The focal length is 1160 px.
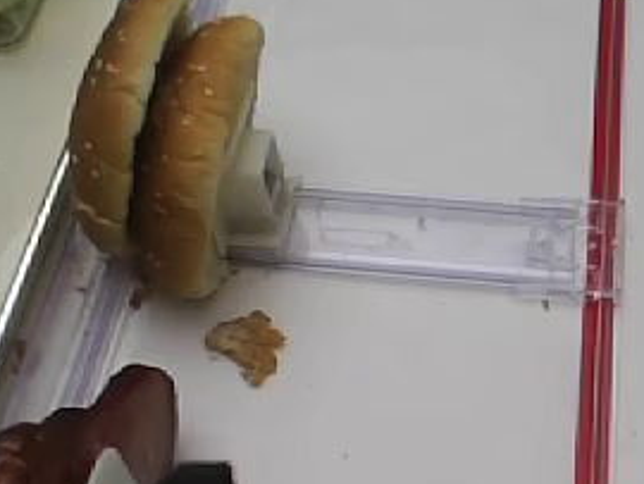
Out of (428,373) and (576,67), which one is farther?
(576,67)

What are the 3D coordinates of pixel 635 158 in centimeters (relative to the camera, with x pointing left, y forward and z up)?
(-11.3, 41.2, 3.0)

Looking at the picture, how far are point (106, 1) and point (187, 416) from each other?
0.192 metres

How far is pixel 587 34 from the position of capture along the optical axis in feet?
1.474

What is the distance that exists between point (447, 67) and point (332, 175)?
0.217ft

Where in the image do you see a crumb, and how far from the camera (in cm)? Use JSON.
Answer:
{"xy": [251, 342], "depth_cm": 38.5}

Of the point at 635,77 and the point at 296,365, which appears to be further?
the point at 635,77

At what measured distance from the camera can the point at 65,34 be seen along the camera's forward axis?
47.3 cm

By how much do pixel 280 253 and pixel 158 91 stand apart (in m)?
0.081

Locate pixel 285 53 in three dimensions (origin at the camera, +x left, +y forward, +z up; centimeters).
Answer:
(1.4, 45.9, 7.4)

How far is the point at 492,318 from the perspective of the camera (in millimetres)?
381

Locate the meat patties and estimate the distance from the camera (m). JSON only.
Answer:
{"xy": [65, 482], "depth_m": 0.305}

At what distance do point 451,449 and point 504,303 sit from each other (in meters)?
0.055

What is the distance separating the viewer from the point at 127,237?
357 millimetres

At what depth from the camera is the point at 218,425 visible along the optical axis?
37.0cm

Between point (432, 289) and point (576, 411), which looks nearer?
point (576, 411)

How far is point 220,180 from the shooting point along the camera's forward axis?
345mm

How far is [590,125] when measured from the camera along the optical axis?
1.387 feet

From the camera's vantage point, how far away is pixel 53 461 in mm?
308
